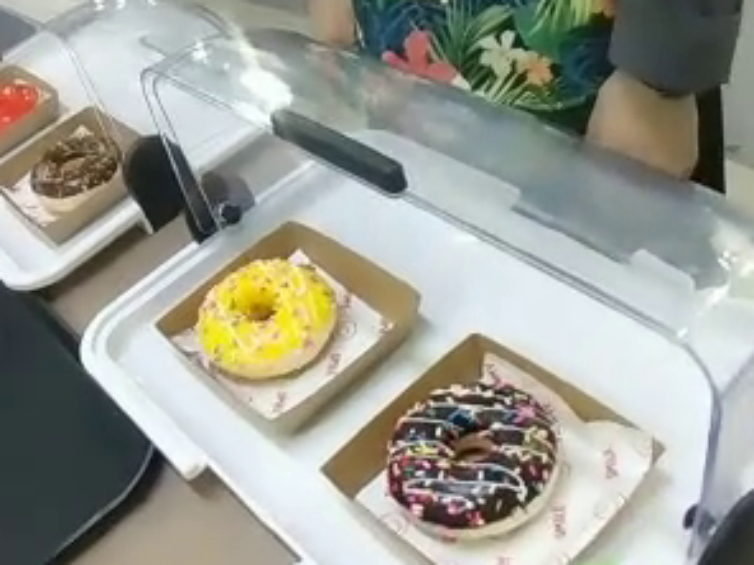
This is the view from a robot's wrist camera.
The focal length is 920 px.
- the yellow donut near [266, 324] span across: 9.2 cm
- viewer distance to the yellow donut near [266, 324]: 60.0 cm
